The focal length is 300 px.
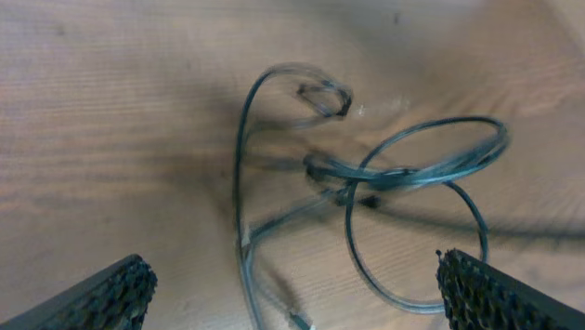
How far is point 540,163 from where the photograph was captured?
1.325 ft

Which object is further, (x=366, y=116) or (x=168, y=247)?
(x=366, y=116)

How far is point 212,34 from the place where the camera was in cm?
33.5

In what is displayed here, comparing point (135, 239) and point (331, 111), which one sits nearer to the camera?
point (135, 239)

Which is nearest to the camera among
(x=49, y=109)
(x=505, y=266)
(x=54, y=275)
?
(x=54, y=275)

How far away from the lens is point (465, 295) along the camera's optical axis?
80 mm

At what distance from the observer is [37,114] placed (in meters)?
0.255

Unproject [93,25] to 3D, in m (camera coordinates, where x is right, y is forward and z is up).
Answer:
(-0.199, 0.300, 0.139)

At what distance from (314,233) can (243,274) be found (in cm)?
7.4

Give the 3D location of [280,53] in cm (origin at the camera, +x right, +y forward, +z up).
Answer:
(-1.3, 35.2, 13.0)

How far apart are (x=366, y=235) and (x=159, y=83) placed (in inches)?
9.97

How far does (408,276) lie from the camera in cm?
29.3

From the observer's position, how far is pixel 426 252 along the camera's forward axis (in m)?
0.307

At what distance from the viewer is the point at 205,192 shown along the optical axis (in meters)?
0.270

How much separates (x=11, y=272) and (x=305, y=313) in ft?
0.722

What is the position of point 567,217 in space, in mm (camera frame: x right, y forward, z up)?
(353, 381, -67)

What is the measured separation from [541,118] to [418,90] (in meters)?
0.214

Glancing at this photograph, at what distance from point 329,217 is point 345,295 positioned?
0.071m

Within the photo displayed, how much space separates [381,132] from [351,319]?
200mm

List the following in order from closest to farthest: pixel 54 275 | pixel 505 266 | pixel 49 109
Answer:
1. pixel 54 275
2. pixel 49 109
3. pixel 505 266

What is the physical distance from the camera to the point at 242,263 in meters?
0.257

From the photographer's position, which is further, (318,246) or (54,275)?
(318,246)

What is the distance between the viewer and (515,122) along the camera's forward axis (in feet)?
1.385
